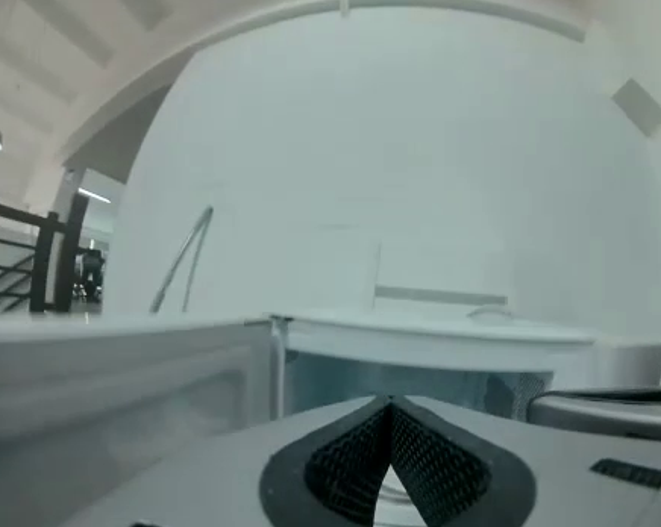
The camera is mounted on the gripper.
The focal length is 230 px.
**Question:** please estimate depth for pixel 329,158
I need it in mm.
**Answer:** 643 millimeters

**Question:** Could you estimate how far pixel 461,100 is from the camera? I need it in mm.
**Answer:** 558 millimeters

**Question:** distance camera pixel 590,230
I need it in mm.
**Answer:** 372 millimeters

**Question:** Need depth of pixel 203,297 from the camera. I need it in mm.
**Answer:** 689 millimeters

